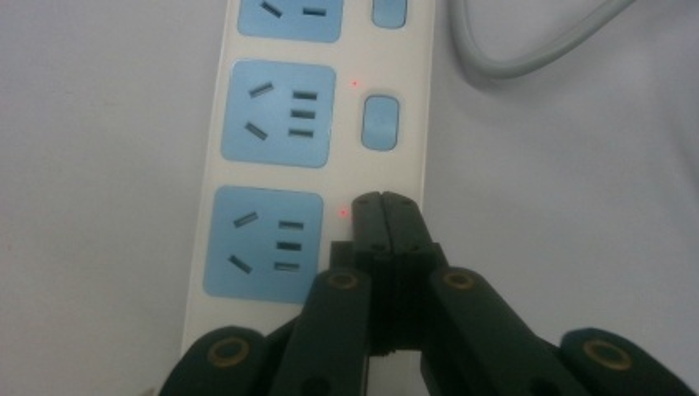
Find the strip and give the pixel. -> (350, 177)
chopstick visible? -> No
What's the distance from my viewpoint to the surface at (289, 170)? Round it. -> Around 4 in
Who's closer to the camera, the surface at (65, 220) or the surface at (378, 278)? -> The surface at (378, 278)
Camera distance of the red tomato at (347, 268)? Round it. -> Not in view
